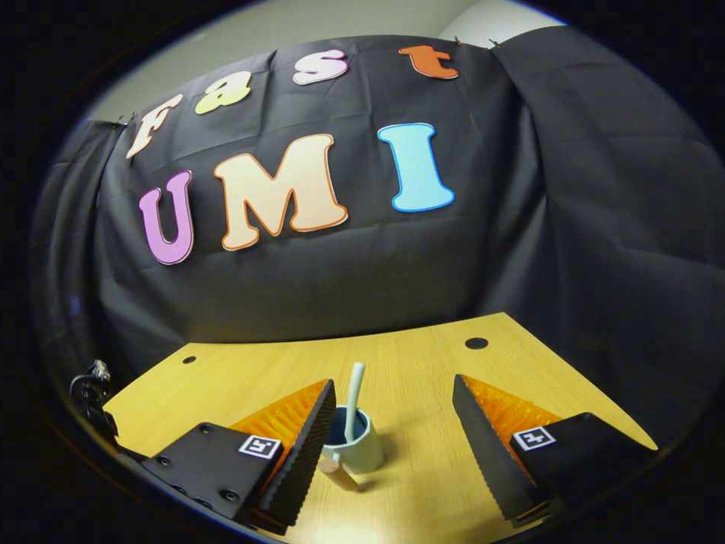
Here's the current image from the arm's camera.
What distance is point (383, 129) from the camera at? It's 587 millimeters away.
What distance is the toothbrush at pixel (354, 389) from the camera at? It's 238 millimeters away.
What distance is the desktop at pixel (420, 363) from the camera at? It's 475 millimeters away.
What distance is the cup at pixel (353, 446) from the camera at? It's 196 millimeters away.
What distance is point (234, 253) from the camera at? It's 637 millimeters away.
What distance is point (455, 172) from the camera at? It's 597 millimeters away.
